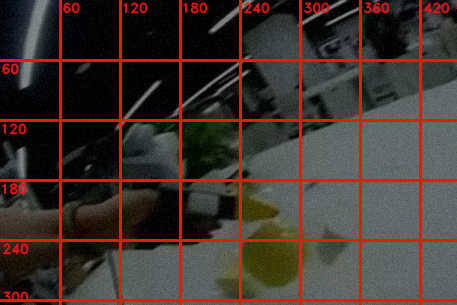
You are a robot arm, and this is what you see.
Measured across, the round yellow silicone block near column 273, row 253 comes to 7.3 cm.
